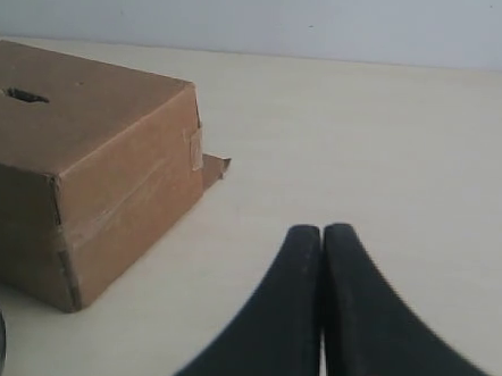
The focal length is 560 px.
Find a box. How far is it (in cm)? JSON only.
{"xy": [81, 164], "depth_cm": 32.3}
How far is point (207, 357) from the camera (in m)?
0.071
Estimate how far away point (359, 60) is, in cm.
69.7
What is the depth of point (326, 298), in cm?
9.8
